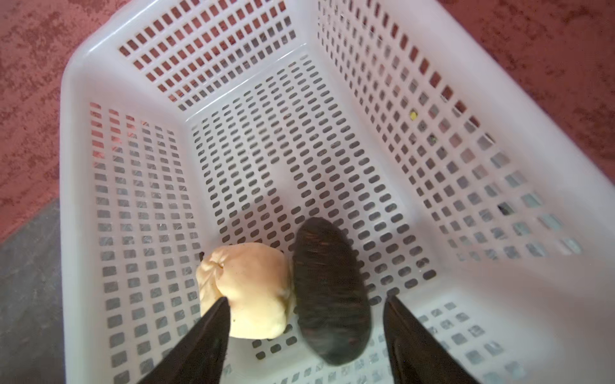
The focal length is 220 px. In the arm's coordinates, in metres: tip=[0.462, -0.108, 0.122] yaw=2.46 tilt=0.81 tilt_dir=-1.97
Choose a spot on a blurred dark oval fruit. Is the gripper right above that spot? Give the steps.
Blurred dark oval fruit: pixel (329, 292)
Where the gripper would land: (325, 296)
Error right in the picture ≈ 0.003 m
Error up in the picture ≈ 0.003 m
Picture right, in the arm's axes = (cos(yaw), sin(yaw)) = (cos(2.46), sin(2.46)) = (-0.777, 0.630)
Picture up, in the arm's axes = (-sin(yaw), cos(yaw)) = (-0.630, -0.777)
Move = error right × picture right + error up × picture up = 0.003 × (-0.777, 0.630) + 0.003 × (-0.630, -0.777) = (-0.004, 0.000) m
New position = tip + move = (0.462, -0.108) + (-0.004, 0.000) = (0.458, -0.108) m
Length of the move = √((-0.004)² + 0.000²) = 0.004 m
Lined up (within 0.02 m)? 0.004 < 0.02, so yes
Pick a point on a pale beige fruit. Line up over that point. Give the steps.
Pale beige fruit: pixel (249, 285)
Where the gripper would land: (325, 296)
Error right in the picture ≈ -0.054 m
Error up in the picture ≈ 0.004 m
Picture right, in the arm's axes = (cos(yaw), sin(yaw)) = (cos(2.46), sin(2.46)) = (-0.777, 0.630)
Picture up, in the arm's axes = (-sin(yaw), cos(yaw)) = (-0.630, -0.777)
Move = error right × picture right + error up × picture up = -0.054 × (-0.777, 0.630) + 0.004 × (-0.630, -0.777) = (0.039, -0.037) m
New position = tip + move = (0.462, -0.108) + (0.039, -0.037) = (0.501, -0.145) m
Length of the move = √(0.039² + (-0.037)²) = 0.054 m
Lined up already (within 0.02 m)? 0.054 ≥ 0.02, so no
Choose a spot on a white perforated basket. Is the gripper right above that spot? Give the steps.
White perforated basket: pixel (233, 66)
Where the gripper would land: (325, 296)
Error right in the picture ≈ -0.108 m
Error up in the picture ≈ 0.222 m
Picture right, in the arm's axes = (cos(yaw), sin(yaw)) = (cos(2.46), sin(2.46)) = (-0.777, 0.630)
Picture up, in the arm's axes = (-sin(yaw), cos(yaw)) = (-0.630, -0.777)
Move = error right × picture right + error up × picture up = -0.108 × (-0.777, 0.630) + 0.222 × (-0.630, -0.777) = (-0.056, -0.241) m
New position = tip + move = (0.462, -0.108) + (-0.056, -0.241) = (0.406, -0.349) m
Length of the move = √((-0.056)² + (-0.241)²) = 0.247 m
Lined up (within 0.02 m)? 0.247 ≥ 0.02, so no
